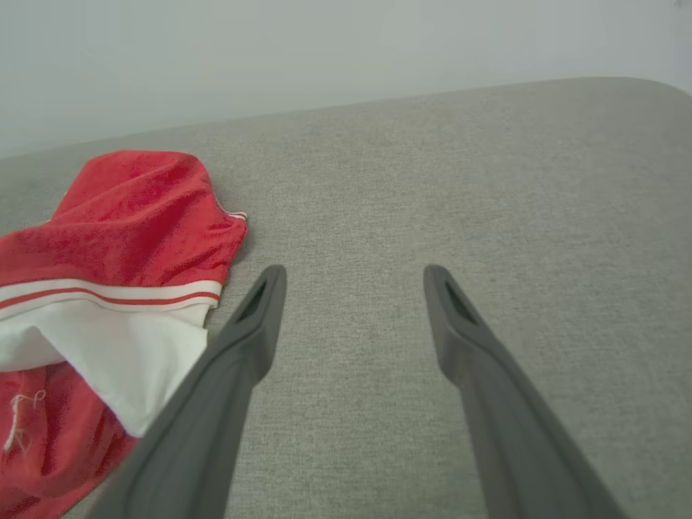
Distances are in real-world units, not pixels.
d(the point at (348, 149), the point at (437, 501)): 27.2 cm
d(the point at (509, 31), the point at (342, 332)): 50.0 cm
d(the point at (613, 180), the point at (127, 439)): 35.7 cm
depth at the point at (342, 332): 20.5 cm
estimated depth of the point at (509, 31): 47.1 cm
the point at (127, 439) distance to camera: 18.2 cm
